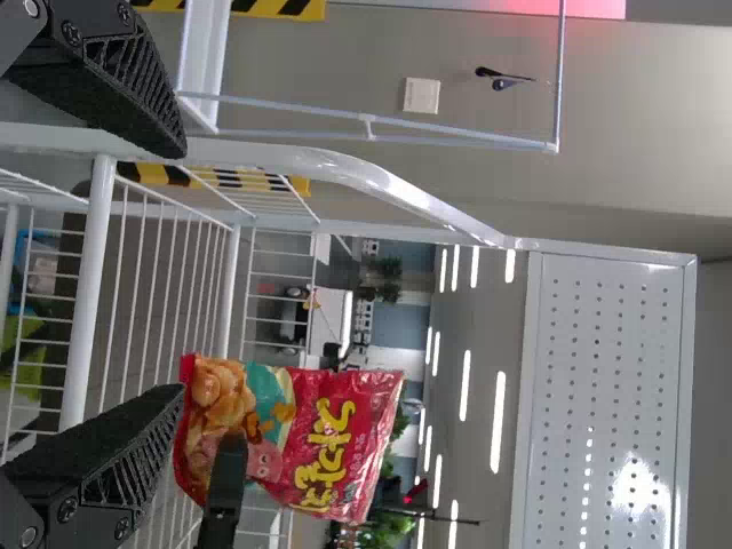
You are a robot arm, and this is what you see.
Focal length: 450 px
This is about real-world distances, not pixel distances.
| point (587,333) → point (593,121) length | 4 feet |
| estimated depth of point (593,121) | 5 feet |
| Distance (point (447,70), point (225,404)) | 5 feet |
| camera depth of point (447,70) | 5 feet |
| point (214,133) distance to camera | 5 feet |
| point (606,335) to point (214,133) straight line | 5 feet |
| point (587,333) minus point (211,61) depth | -3 feet |
